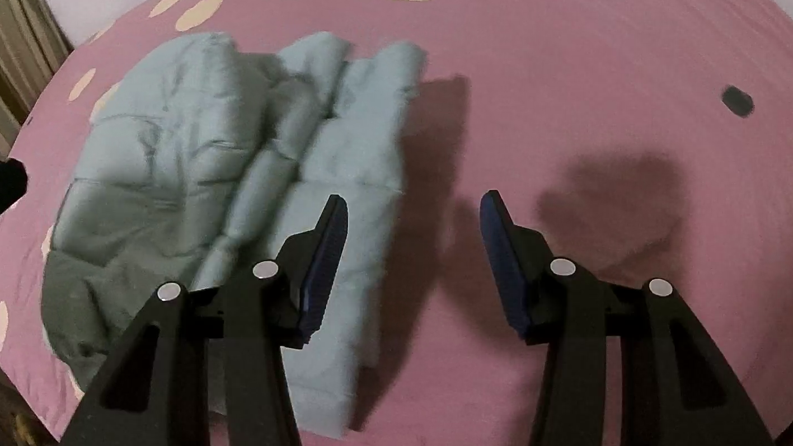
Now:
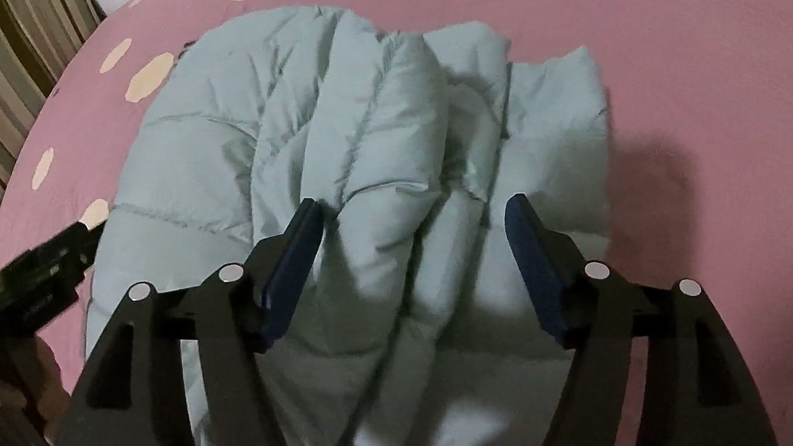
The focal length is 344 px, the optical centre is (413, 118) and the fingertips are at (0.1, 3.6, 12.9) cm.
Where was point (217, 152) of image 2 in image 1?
[134, 139]
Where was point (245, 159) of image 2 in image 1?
[152, 143]
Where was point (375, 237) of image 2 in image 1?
[197, 176]
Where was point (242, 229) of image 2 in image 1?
[146, 190]
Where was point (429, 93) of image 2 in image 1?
[235, 80]
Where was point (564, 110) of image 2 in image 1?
[373, 92]
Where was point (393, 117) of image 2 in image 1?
[212, 99]
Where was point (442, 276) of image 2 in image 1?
[241, 207]
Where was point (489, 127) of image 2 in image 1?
[308, 108]
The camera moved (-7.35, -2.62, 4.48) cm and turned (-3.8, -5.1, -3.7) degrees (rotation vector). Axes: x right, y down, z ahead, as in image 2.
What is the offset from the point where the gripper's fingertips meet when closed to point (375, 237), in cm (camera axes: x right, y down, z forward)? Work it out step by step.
Match in image 1: (197, 176)
Lens distortion: too large to triangulate
Estimated depth ≈ 10.4 cm
Right of the camera ≈ -1.2 cm
Down from the camera ≈ 3.8 cm
From the fingertips = (right, down, depth) - fingertips = (-1.2, 3.8, 10.4) - (0.1, 3.6, 12.9) = (-1.3, 0.2, -2.5) cm
Between the fingers? yes
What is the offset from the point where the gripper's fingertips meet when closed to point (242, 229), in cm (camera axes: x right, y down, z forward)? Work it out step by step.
Match in image 1: (146, 190)
Lens distortion: large, but it mostly cancels out here
Without the rotation = (146, 190) rotated by (3.8, 5.1, 3.7) degrees = (191, 148)
Disparity in y = 148 - 229 = -81 px
Pixels from centre = 148 - 118 = 30 px
Depth = (focal length * move down - pixels from centre * move ahead) / disparity = (344 * (-2.62) - 30 * 4.48) / (-81) = (-901.28 - 134.4) / (-81) = -1035.68 / (-81) = 12.8 cm
Right of the camera ≈ -7.3 cm
Down from the camera ≈ 4.7 cm
From the fingertips = (right, down, depth) - fingertips = (-7.3, 4.7, 12.8) - (0.1, 3.6, 12.9) = (-7.4, 1.1, -0.1) cm
Between the fingers? no
